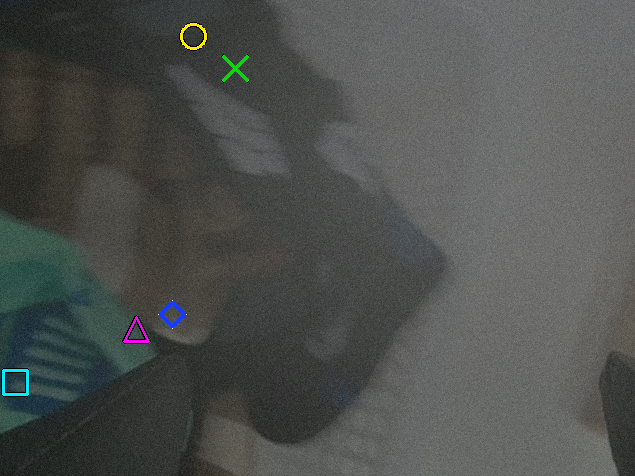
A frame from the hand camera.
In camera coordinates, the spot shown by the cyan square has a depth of 27.6 centimetres.
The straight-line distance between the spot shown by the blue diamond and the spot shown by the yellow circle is 10.9 centimetres.
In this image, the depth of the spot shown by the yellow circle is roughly 27.9 centimetres.
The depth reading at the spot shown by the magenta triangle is 27.9 centimetres.
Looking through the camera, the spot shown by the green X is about 29.5 centimetres away.
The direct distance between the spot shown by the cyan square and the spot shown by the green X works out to 15.0 centimetres.
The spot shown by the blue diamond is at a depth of 28.9 centimetres.
